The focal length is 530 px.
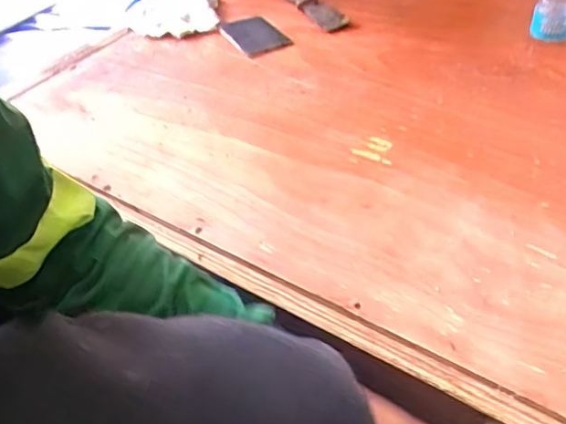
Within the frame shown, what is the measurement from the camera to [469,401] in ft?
1.25

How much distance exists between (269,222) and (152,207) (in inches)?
4.99

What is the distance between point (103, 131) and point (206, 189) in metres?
0.18

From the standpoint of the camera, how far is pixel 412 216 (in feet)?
1.69

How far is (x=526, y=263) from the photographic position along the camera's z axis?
46.3 cm

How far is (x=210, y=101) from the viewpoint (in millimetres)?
681

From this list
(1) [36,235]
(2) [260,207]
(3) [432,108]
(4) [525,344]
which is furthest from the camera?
(3) [432,108]

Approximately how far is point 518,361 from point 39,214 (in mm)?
363

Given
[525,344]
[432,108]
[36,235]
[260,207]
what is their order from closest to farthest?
[36,235]
[525,344]
[260,207]
[432,108]

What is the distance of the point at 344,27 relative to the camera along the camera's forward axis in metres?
0.79

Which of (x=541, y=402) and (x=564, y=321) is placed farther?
(x=564, y=321)

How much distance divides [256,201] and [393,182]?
0.468 feet

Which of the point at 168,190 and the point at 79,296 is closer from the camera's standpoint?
the point at 79,296

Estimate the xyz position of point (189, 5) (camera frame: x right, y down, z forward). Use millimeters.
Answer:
(-151, -334, 853)

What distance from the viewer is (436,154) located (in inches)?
22.63

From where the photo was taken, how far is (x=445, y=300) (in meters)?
0.44

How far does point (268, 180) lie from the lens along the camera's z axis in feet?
1.86

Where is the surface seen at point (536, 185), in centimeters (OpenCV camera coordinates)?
(25.4, -2.7, 53.3)

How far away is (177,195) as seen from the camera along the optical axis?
55.9 cm

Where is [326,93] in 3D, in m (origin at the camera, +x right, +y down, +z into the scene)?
(0.056, -0.154, 0.685)

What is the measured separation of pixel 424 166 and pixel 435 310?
0.604 ft

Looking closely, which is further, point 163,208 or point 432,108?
point 432,108

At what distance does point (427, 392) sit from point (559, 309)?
0.13 metres
